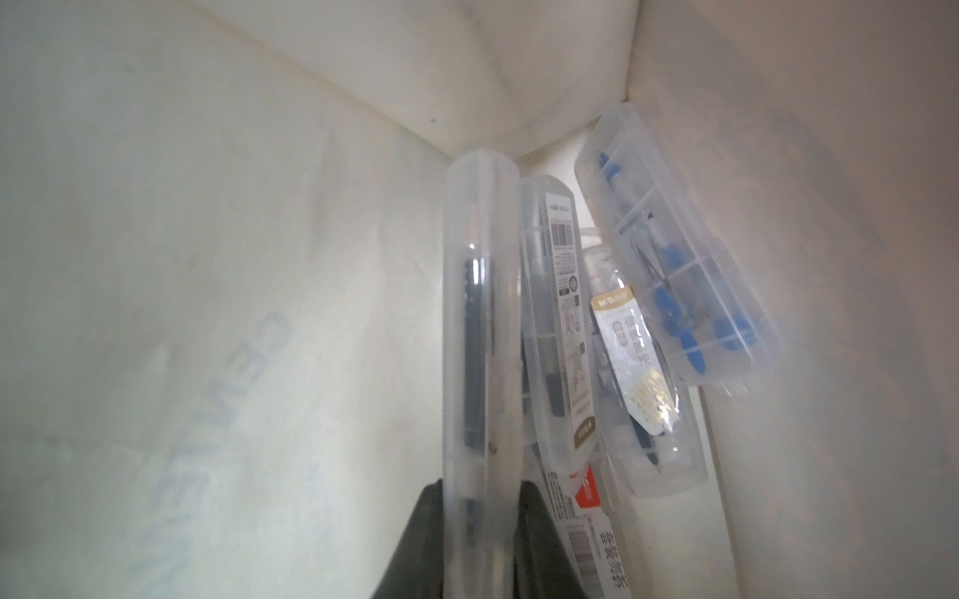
The estimated width of the white label at x=624, y=331 is 22 mm.
Seen from the camera, the white label at x=624, y=331 lies at a depth of 170 mm.
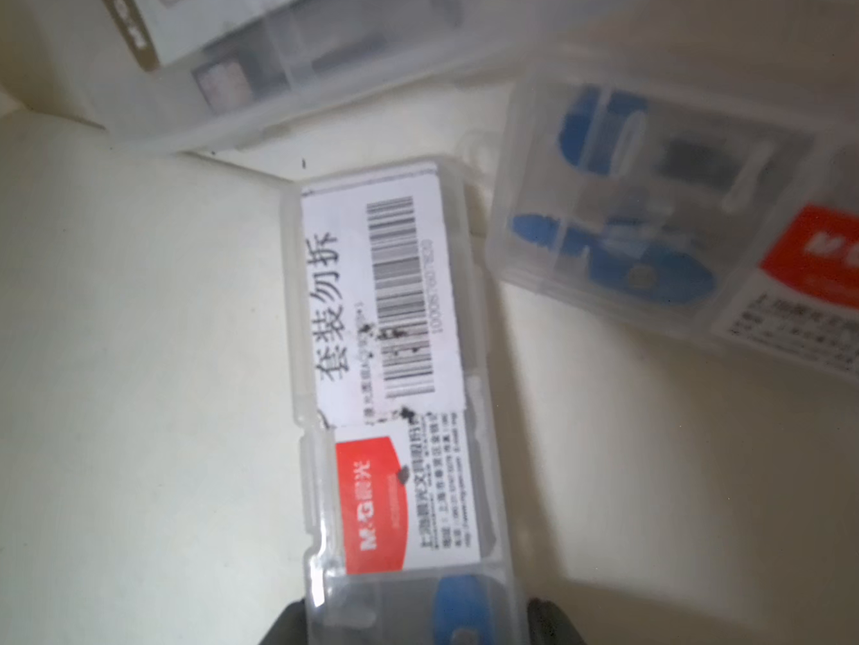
Seen from the camera, the white label at x=382, y=319 lies at a depth of 85 mm.
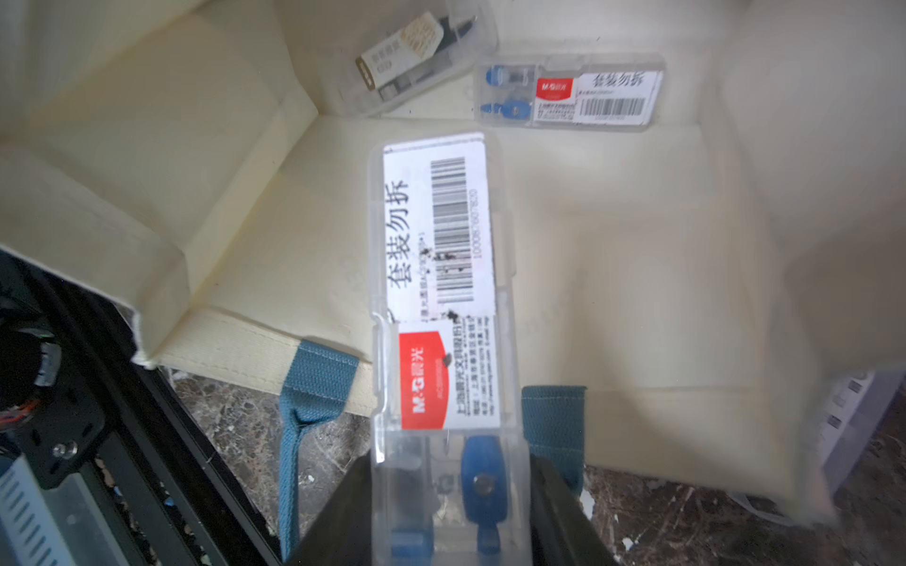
Seen from the camera, the white label at x=439, y=254 lies at a depth of 90 mm.
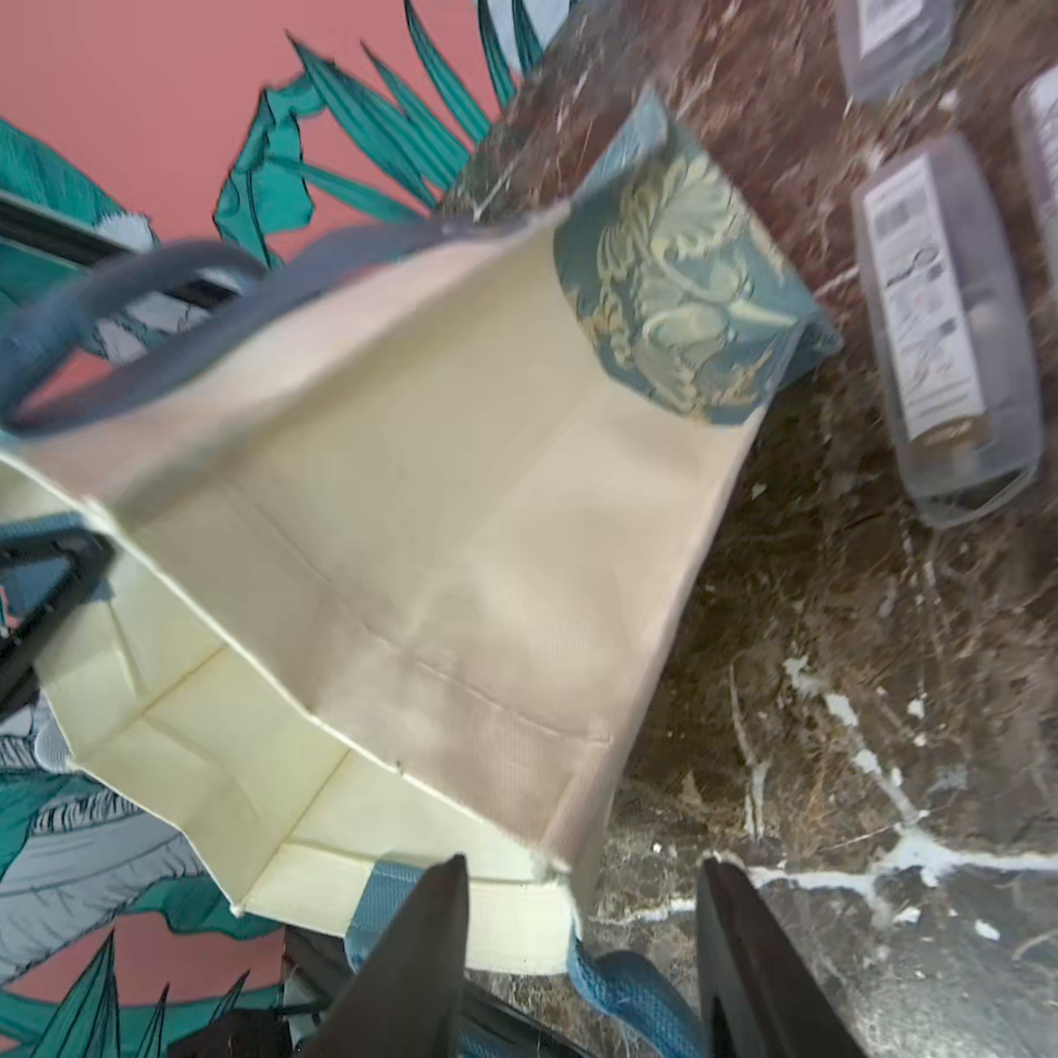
Seen from the camera, the canvas bag at x=406, y=482 lies at a depth of 162 mm.
